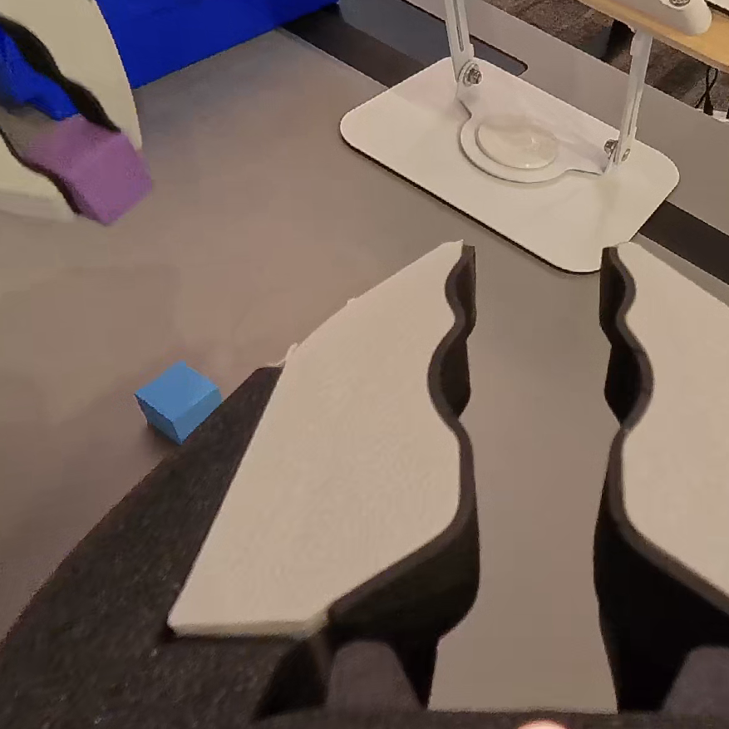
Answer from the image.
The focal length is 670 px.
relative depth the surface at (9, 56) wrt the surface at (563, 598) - 5.5 inches
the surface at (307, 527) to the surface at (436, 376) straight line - 1.1 inches
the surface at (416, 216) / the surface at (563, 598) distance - 10.2 inches
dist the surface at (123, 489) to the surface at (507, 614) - 7.1 inches
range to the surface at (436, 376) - 3.7 inches
